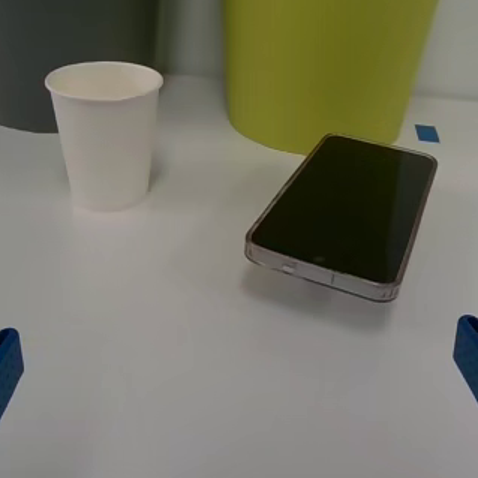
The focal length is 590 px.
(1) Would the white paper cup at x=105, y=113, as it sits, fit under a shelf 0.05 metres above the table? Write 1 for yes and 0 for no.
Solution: 0
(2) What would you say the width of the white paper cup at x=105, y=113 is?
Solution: My estimate is 0.057 metres.
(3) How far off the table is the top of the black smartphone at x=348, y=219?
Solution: It reaches 0.040 metres.
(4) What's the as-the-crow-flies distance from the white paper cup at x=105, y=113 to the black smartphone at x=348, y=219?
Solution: About 0.152 metres, straight-line.
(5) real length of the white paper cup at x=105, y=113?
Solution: 0.100 metres or so.
